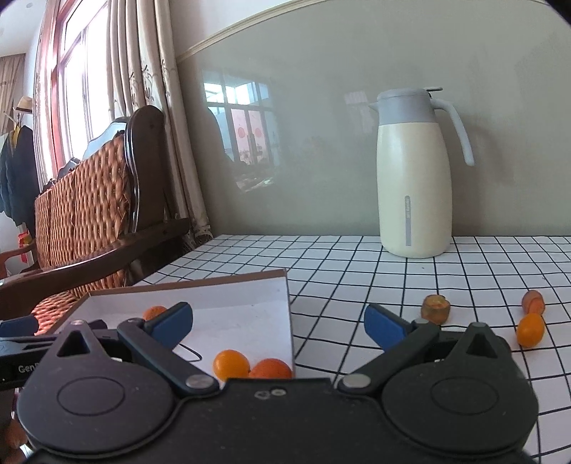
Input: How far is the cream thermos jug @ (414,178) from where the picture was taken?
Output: About 35.3cm.
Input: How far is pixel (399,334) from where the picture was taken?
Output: About 9.3cm.
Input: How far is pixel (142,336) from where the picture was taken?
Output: About 7.4cm.
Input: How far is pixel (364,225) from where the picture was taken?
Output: About 55.2cm.
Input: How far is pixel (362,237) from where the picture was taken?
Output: About 51.8cm.
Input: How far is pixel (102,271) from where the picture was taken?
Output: About 45.8cm.
